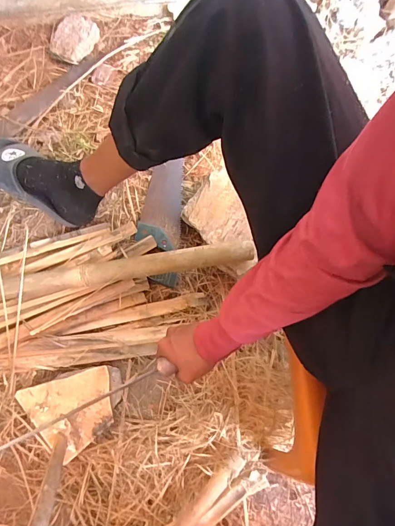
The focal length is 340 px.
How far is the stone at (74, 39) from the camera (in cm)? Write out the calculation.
Edge pixels: (74, 13), (74, 64)
Physical size ≈ 12.0 cm
Size in the image = 64 − 13 = 51 px
Depth = focal length × physical size ÷ size in the image = 340 × 12.0 ÷ 51 = 80.0 cm
